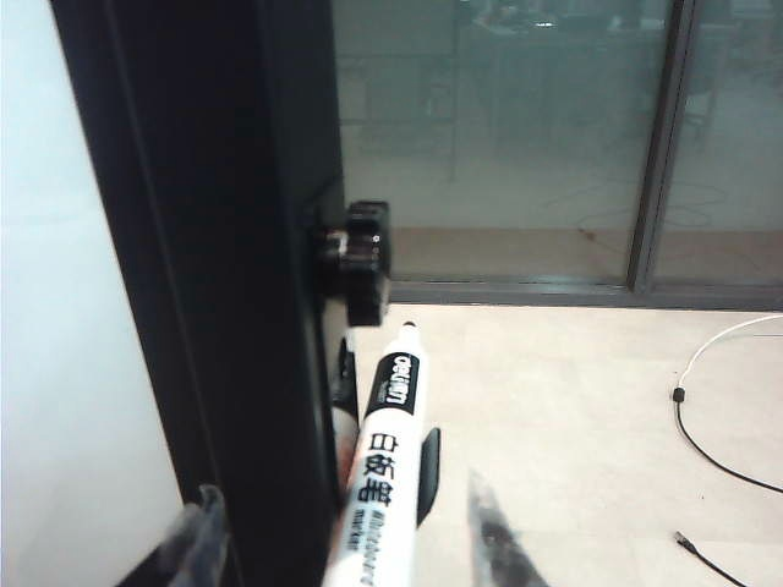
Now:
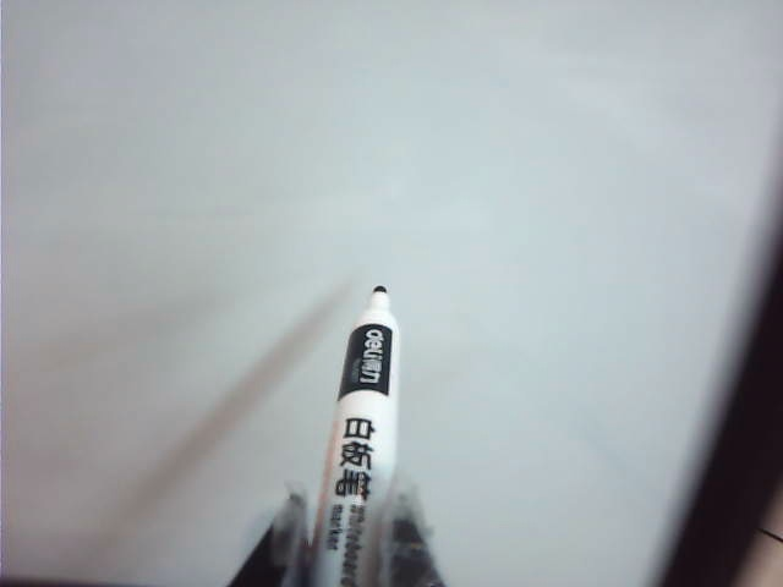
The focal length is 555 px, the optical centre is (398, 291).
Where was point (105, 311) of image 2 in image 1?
out of view
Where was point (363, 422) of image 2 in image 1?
moved
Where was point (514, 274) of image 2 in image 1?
out of view
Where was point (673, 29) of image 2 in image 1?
out of view
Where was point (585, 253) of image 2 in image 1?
out of view
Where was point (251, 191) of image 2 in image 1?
out of view
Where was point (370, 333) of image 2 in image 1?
moved
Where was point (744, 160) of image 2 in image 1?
out of view
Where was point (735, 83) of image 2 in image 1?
out of view
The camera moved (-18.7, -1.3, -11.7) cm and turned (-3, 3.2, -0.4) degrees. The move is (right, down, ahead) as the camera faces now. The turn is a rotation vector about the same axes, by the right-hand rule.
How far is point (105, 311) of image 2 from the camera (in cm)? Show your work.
Same point in image 1: out of view, so can't triangulate
Estimated depth ≈ 22.8 cm
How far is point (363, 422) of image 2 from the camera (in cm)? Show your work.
Same point in image 1: it moved, so can't triangulate
Estimated depth ≈ 11.8 cm
